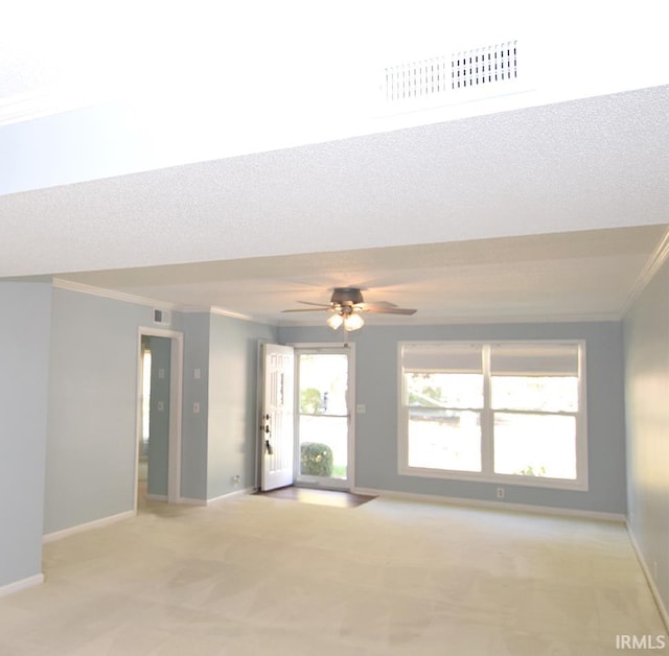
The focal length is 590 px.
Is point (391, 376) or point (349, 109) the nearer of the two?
point (349, 109)

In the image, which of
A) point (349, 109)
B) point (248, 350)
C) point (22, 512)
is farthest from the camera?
point (248, 350)

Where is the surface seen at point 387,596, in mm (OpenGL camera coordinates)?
(367, -1869, -4062)

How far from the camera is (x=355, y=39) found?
138 cm

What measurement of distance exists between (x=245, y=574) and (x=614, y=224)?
368cm

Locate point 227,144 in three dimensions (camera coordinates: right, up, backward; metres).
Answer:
(-0.28, 0.47, -1.50)

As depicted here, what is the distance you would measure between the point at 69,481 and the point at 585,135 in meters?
5.34

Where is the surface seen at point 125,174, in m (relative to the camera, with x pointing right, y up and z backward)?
(-0.59, 0.44, -1.67)

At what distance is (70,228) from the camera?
2367 mm

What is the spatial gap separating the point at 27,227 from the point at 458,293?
157 inches

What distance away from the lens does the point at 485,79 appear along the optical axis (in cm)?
126

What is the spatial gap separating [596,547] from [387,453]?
2.91 metres

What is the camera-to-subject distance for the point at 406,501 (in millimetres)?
7289

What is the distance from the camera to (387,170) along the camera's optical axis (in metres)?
1.62

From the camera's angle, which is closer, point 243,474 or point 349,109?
point 349,109

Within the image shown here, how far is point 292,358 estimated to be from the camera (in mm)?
8344

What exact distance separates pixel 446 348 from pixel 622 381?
206cm

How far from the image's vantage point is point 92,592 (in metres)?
4.07

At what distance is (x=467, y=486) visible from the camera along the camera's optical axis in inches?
286

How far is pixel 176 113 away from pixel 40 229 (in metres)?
1.15

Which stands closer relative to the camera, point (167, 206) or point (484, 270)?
point (167, 206)

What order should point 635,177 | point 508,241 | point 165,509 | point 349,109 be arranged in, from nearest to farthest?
point 349,109, point 635,177, point 508,241, point 165,509

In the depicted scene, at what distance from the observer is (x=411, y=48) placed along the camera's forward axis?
4.40 ft
